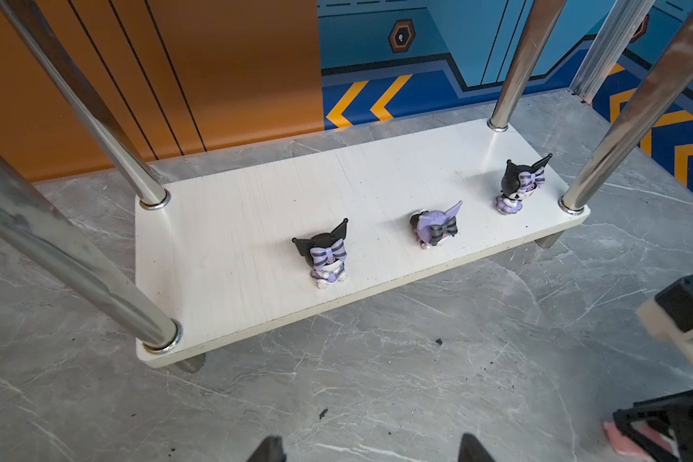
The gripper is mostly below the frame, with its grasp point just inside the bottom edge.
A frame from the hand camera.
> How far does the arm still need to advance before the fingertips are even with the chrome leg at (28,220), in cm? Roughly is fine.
Approximately 8 cm.
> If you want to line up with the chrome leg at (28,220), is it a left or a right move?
Left.
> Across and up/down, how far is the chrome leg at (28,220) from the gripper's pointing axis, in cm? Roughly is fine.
16 cm left, 4 cm up.
